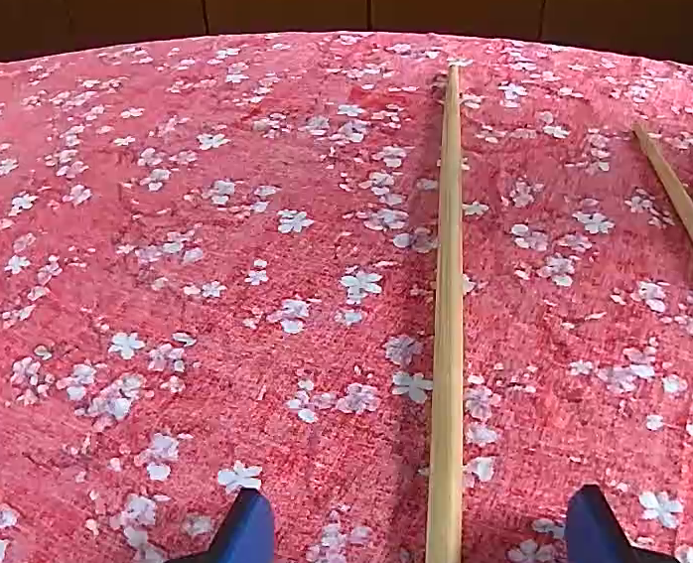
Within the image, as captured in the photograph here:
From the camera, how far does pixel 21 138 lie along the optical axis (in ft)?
0.840

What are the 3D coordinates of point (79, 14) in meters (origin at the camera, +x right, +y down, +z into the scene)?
(-0.682, -0.678, 1.338)

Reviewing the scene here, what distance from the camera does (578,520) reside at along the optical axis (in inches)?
3.95

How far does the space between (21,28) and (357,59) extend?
1.518 m

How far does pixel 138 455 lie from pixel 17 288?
85mm

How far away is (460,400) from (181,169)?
0.139 m

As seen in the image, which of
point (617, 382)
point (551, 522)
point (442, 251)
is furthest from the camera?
point (442, 251)

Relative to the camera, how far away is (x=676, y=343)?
0.495ft

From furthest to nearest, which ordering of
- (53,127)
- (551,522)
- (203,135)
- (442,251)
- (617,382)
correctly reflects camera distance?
(53,127)
(203,135)
(442,251)
(617,382)
(551,522)

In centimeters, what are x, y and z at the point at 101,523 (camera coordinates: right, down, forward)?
(-5.8, 5.4, 12.6)

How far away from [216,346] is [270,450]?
0.036m

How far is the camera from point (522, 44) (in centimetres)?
28.8

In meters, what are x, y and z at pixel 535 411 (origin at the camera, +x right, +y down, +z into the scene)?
(0.045, 0.031, 0.139)

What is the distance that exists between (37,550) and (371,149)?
0.170 m

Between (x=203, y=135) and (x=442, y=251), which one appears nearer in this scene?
(x=442, y=251)

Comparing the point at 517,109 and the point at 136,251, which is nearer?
the point at 136,251

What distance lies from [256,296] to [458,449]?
7.3 cm

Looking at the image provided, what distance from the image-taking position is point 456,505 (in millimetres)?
122

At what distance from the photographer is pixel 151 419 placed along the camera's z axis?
145 mm

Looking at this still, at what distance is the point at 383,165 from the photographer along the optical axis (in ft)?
0.701

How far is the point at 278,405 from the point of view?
0.479ft

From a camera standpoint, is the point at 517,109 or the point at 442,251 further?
the point at 517,109

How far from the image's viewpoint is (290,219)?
7.70 inches
